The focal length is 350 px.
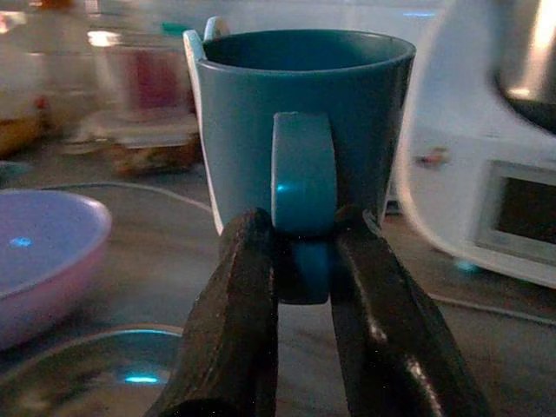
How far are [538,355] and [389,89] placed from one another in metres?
0.250

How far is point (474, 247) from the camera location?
0.315 metres

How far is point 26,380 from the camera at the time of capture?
191 millimetres

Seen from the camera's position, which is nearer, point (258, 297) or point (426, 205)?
point (258, 297)

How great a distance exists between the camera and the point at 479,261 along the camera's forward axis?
1.012ft

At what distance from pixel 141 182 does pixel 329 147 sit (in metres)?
0.436

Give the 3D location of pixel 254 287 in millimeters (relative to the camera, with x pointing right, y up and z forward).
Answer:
(-4, -15, 65)

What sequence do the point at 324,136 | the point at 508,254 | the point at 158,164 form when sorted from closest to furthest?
the point at 324,136, the point at 508,254, the point at 158,164

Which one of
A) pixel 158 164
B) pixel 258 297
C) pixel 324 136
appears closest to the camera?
pixel 258 297

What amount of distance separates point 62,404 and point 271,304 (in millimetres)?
195

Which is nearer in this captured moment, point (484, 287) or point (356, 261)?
point (356, 261)

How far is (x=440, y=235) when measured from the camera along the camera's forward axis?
1.062 feet

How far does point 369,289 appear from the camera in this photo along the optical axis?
0.065 m

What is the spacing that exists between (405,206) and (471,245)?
0.066 metres

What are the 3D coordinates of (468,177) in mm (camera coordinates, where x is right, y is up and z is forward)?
(174, 24, 319)

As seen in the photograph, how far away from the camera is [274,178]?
0.280 feet

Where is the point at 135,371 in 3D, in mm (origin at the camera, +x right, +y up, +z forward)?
(-83, -98, 207)

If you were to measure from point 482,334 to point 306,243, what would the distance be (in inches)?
9.78

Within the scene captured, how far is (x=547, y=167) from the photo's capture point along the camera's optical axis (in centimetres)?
29.6

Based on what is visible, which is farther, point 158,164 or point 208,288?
point 158,164

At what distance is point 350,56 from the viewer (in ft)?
0.531

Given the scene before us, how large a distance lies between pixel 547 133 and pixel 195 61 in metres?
0.324

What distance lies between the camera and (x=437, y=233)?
325 mm
